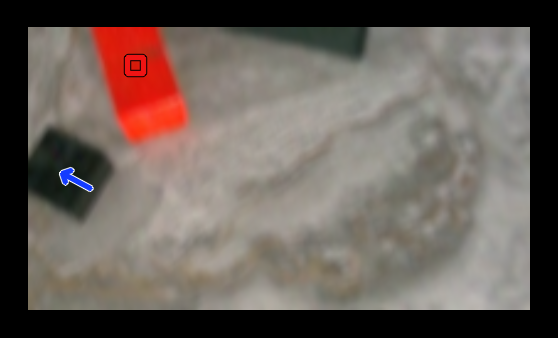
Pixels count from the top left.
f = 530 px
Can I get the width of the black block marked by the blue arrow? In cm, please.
roughly 3.5 centimeters
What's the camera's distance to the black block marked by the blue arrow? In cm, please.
roughly 23.1 centimeters
